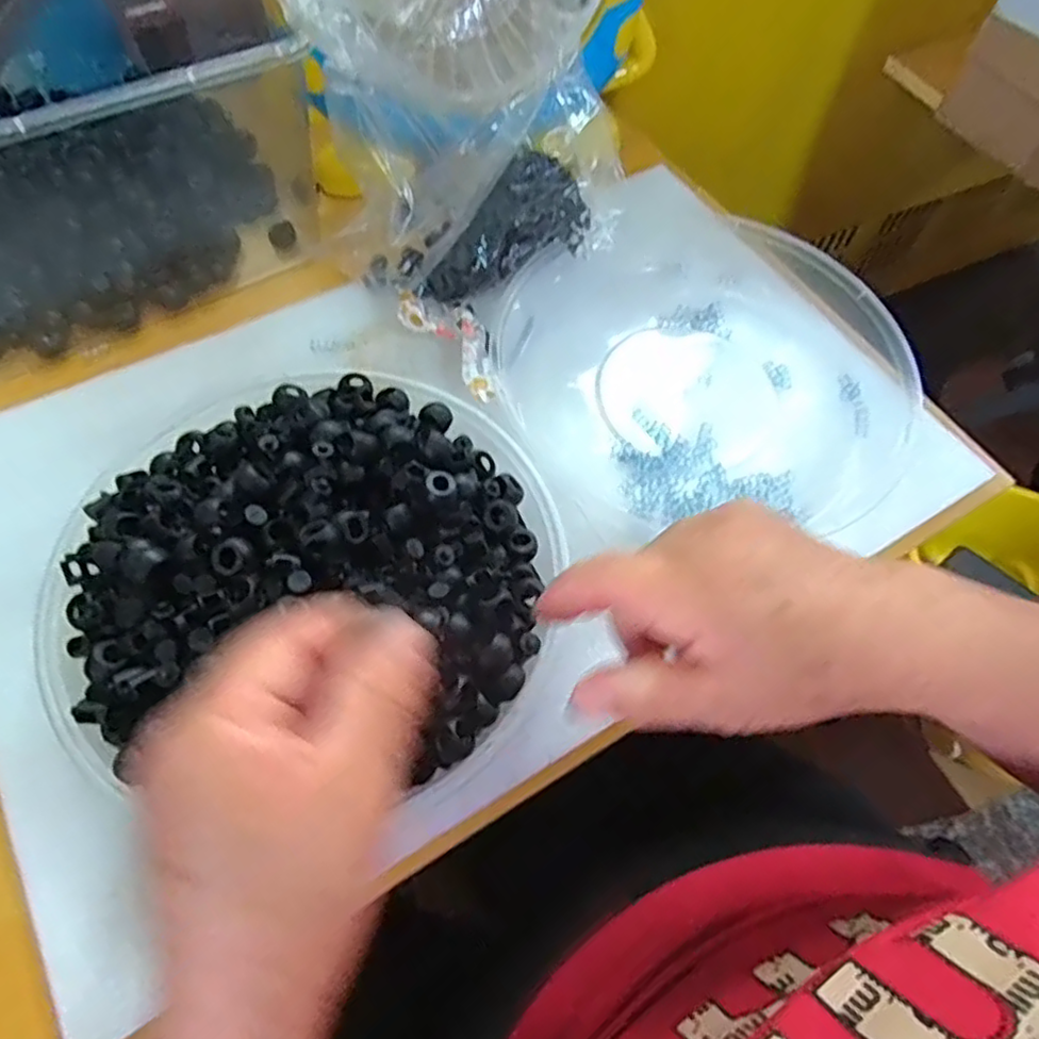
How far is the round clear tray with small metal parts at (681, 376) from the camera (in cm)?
40.4
